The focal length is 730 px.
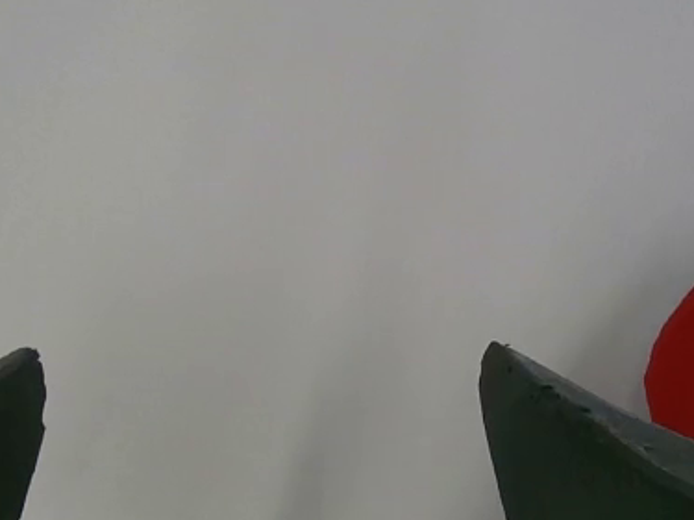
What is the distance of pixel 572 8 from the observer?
1.481ft

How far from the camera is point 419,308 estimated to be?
0.358 meters

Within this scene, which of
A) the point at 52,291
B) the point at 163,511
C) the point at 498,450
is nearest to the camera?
the point at 498,450

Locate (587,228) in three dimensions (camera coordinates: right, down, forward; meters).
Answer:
(0.122, -0.016, 0.381)

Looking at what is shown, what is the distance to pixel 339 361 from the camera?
0.345 metres

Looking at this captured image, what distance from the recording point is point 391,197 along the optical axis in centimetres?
38.7

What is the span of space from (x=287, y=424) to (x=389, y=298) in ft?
0.261

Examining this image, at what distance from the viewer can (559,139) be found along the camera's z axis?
40.6 centimetres

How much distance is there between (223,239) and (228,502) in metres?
0.132

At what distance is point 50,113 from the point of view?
0.410 metres

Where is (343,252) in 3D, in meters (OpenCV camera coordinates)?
(-0.002, -0.004, 0.371)

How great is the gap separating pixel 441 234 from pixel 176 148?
0.501 feet

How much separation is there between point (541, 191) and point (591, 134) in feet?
0.160

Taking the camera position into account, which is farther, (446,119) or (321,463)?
(446,119)

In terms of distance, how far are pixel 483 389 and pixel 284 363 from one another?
0.661 feet

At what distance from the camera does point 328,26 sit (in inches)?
17.42

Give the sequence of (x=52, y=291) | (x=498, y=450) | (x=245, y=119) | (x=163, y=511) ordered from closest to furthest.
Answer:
1. (x=498, y=450)
2. (x=163, y=511)
3. (x=52, y=291)
4. (x=245, y=119)

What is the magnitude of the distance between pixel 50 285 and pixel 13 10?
20.5cm

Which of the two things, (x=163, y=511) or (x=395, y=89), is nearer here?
(x=163, y=511)

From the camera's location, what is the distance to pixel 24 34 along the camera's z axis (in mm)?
438

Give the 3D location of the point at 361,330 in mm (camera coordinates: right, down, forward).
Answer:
(7, 34, 353)

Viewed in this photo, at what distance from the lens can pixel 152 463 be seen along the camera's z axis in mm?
322

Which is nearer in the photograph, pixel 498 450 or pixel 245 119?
pixel 498 450
